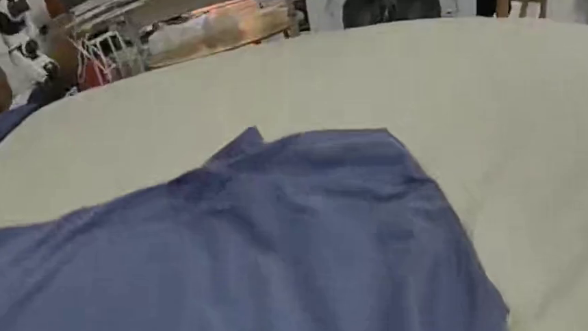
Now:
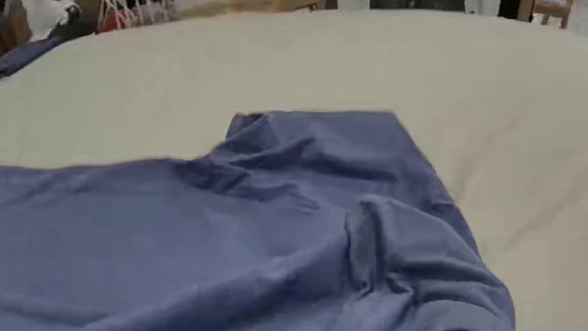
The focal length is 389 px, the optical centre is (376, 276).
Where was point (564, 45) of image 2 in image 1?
[554, 39]
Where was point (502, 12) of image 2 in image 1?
[480, 9]
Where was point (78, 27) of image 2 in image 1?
[58, 83]
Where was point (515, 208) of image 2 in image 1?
[535, 260]
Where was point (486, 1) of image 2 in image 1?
out of view
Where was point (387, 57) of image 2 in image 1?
[367, 85]
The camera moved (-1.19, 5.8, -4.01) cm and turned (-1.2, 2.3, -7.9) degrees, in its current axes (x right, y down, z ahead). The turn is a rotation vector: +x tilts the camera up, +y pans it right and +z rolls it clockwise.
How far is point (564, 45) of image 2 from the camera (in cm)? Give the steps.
Same point in image 1: (554, 39)
Lens distortion: too large to triangulate
Depth ≈ 69.9 cm
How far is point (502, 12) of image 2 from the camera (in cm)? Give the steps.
Same point in image 1: (480, 9)
Lens distortion: too large to triangulate
Depth ≈ 124.0 cm
